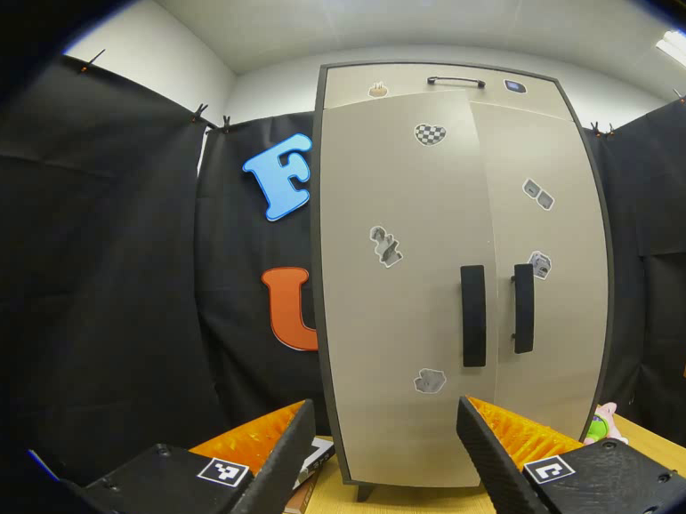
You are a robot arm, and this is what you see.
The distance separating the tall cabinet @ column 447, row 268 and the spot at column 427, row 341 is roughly 11.2 cm.
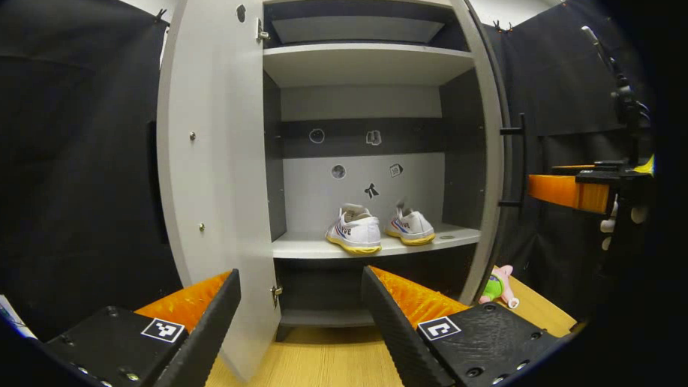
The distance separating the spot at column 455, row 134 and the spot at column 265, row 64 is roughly 51.9 cm.
